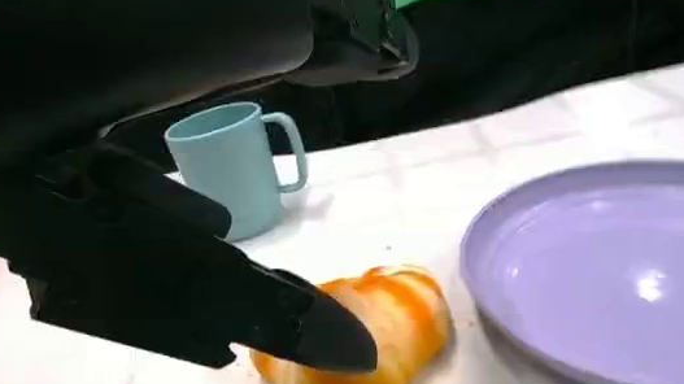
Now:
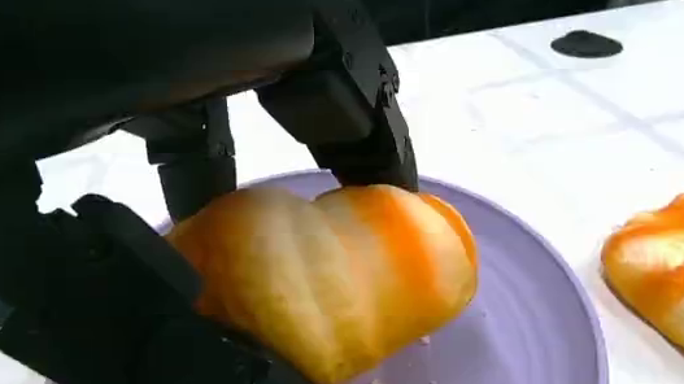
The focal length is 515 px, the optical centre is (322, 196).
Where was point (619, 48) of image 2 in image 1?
out of view
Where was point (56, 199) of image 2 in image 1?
[365, 198]
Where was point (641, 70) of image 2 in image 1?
out of view
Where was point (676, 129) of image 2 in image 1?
out of view
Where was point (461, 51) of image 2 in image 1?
out of view
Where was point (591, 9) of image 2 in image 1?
out of view
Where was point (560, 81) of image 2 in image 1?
out of view
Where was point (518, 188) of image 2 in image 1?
out of view
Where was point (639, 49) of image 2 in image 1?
out of view
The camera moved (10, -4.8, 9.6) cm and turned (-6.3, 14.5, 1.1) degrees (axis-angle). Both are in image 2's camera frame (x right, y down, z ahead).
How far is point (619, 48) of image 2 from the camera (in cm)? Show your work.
In image 1: out of view, so can't triangulate
Estimated depth ≈ 44.0 cm
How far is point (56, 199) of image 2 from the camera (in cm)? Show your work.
In image 1: (365, 198)
Lens distortion: small
Without the rotation = (365, 198) rotated by (6.3, -14.5, -1.1) degrees = (233, 141)
Disparity in x = 233 − 56 = 177 px
Pixels from centre = 233 − 322 = -89 px
Depth = (focal length × move right − pixels from centre × move ahead) ÷ disparity = (515 × 10 − (-89) × 9.6) ÷ 177 = (5150 − (-854.4)) ÷ 177 = 6004.4 ÷ 177 = 33.9 cm
